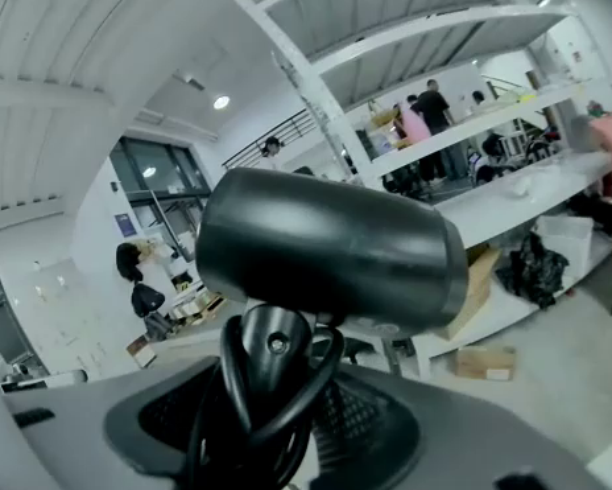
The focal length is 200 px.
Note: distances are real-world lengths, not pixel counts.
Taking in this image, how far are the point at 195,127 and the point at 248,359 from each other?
7120 millimetres

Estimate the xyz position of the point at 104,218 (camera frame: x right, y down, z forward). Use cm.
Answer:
(-310.7, -49.3, 212.8)

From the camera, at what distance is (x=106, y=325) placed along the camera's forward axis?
1517mm

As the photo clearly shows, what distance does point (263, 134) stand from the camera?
20.510 ft

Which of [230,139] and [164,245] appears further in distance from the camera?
[230,139]

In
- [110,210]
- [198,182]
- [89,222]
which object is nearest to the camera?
[89,222]

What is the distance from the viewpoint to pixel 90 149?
4.019 feet

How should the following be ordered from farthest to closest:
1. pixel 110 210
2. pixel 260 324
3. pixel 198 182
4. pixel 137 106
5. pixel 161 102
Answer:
1. pixel 198 182
2. pixel 161 102
3. pixel 110 210
4. pixel 137 106
5. pixel 260 324

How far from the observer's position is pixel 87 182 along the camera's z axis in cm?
147.2

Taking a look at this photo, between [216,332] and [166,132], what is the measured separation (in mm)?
5695

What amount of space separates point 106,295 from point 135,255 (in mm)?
736

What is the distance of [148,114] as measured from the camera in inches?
134.11

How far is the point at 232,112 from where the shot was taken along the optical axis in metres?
5.936

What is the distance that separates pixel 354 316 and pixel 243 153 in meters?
7.492

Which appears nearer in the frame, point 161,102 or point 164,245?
point 164,245

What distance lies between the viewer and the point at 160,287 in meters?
2.647

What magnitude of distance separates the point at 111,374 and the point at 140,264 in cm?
172.3

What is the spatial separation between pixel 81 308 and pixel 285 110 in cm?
728.0

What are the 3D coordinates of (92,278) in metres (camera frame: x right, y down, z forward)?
(-2.733, 0.394, 1.637)

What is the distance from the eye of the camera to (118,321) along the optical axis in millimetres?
1749

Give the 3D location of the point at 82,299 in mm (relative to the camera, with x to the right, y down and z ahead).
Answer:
(-2616, 619, 1376)

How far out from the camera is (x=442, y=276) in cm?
9.2

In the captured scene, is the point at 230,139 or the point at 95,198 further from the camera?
the point at 230,139
